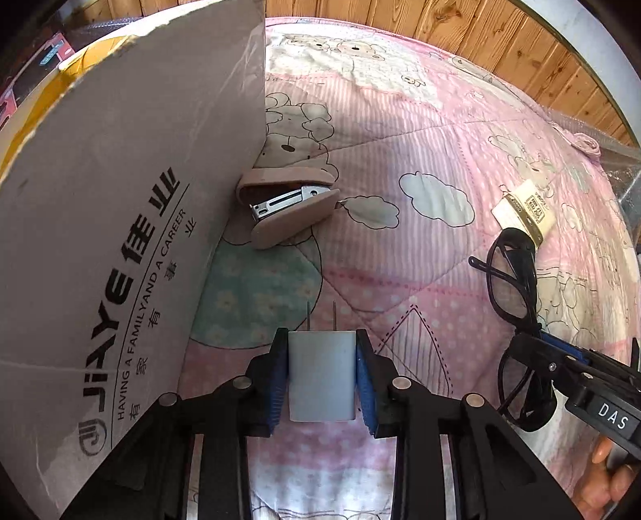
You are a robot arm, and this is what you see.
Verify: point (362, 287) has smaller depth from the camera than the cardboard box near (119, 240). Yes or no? no
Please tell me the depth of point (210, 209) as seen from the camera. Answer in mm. 115
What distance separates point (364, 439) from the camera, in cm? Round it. 11
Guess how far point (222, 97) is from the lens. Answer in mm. 87
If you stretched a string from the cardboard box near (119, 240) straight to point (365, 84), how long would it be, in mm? 279
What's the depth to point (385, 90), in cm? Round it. 23
